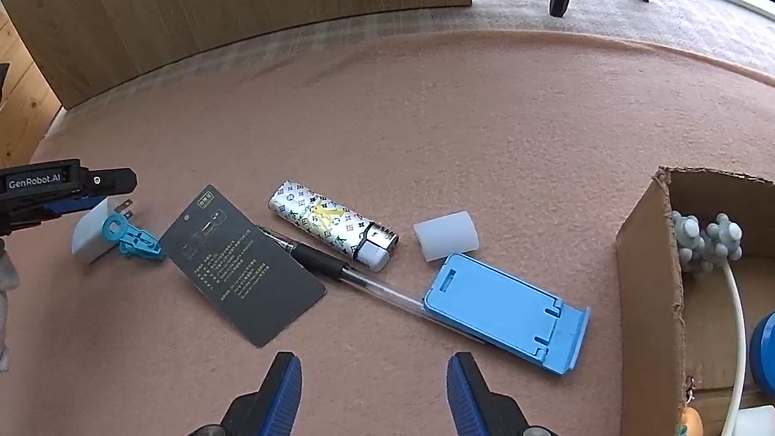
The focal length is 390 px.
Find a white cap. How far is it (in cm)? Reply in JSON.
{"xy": [445, 235], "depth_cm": 19.3}
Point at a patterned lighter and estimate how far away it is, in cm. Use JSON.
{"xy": [333, 224], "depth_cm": 20.8}
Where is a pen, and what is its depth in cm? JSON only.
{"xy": [345, 268], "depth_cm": 20.0}
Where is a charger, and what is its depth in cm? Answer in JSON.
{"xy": [91, 237], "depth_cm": 23.8}
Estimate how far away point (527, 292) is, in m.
0.177
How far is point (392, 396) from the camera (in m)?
0.177
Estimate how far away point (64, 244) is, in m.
0.277
